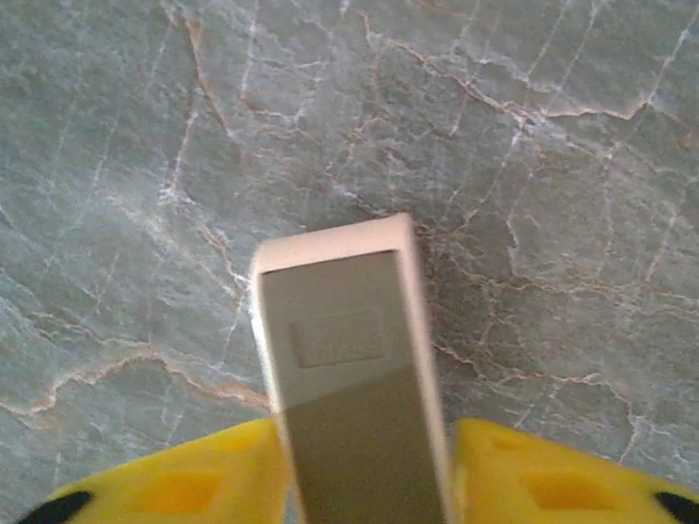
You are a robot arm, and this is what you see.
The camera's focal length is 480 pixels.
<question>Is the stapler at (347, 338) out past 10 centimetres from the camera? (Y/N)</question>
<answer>N</answer>
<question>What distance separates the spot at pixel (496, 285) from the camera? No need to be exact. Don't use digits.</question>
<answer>Ten centimetres</answer>
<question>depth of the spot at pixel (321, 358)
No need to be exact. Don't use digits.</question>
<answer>Eight centimetres</answer>
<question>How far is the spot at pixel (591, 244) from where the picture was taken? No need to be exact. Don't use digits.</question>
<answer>Ten centimetres</answer>
